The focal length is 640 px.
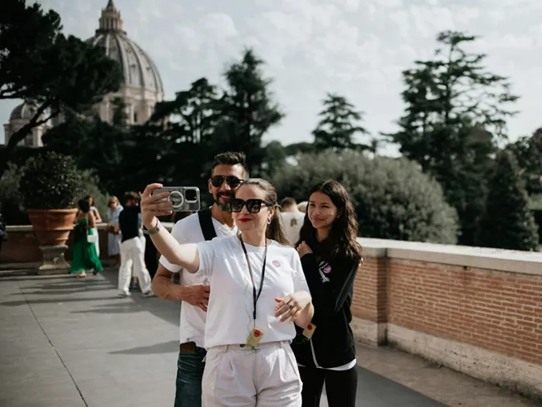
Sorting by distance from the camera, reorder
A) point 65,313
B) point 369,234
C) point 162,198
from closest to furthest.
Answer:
1. point 162,198
2. point 65,313
3. point 369,234

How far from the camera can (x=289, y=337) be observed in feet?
7.85

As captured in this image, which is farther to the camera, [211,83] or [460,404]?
[211,83]

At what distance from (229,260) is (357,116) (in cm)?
3469

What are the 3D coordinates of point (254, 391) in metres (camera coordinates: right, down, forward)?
(-0.06, 0.68, 2.32)

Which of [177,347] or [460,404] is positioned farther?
[177,347]

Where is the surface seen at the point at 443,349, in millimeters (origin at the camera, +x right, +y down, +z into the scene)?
(1614, 1367, 5967)

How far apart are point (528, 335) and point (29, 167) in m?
11.1

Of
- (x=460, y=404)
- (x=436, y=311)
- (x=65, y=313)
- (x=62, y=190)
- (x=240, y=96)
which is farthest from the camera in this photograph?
(x=240, y=96)

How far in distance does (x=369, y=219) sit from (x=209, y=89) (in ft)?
62.0

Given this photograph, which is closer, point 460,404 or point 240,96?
point 460,404

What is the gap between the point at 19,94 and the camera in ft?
30.8

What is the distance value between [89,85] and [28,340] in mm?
10228

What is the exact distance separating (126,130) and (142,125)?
3205 millimetres

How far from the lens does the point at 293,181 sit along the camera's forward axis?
22.0m

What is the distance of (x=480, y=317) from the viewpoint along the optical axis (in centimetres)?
554

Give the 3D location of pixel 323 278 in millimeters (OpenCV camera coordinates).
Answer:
(241, 344, 2931)

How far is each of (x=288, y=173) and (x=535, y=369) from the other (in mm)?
17590

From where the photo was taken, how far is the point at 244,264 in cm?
240

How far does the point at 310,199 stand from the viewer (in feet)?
10.2

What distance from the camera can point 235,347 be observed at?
91.1 inches

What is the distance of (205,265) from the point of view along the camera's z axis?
2.38 metres

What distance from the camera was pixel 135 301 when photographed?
9779mm
